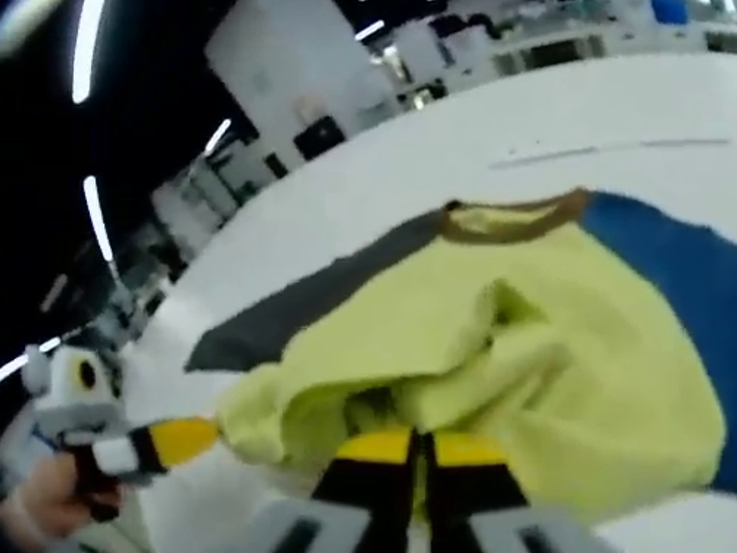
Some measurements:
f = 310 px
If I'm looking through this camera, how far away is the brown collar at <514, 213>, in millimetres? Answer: 231
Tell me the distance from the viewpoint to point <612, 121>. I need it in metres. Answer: 0.256
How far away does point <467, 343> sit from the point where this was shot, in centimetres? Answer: 13.2
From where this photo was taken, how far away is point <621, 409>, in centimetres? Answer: 8.7
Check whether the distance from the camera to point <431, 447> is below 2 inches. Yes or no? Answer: No.
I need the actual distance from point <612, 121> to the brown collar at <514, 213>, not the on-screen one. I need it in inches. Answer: 9.0
